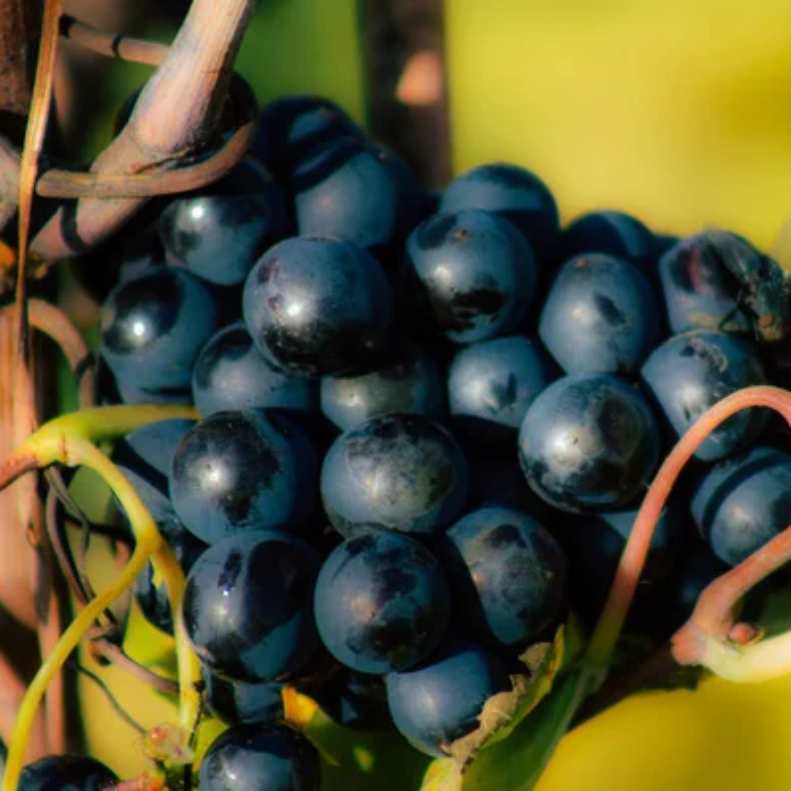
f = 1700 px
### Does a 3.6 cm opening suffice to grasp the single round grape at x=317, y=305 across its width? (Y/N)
Y

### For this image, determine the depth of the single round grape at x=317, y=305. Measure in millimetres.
approximately 165 mm

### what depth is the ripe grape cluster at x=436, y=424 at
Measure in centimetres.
approximately 17.0 cm

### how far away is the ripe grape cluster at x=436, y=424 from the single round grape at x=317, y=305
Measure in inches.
approximately 0.7 in

